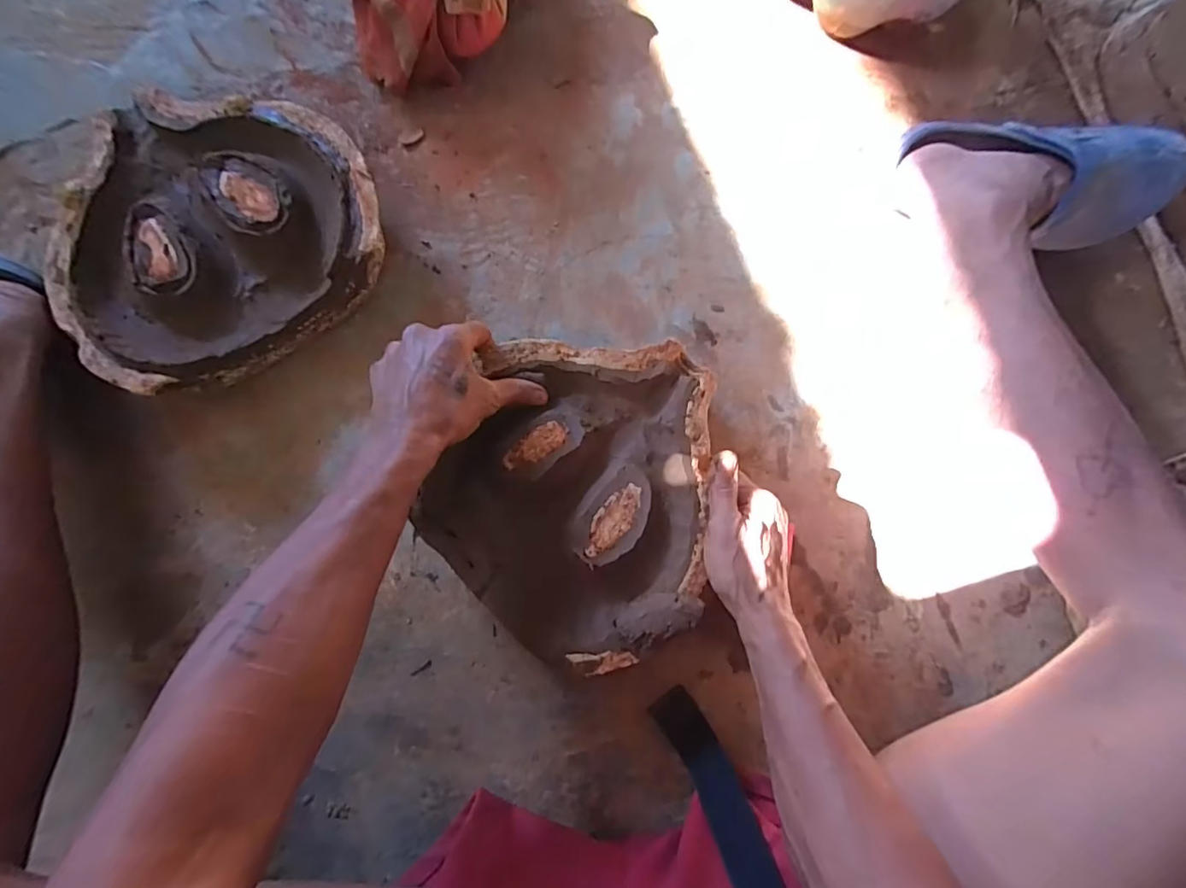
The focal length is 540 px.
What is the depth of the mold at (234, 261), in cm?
48.4
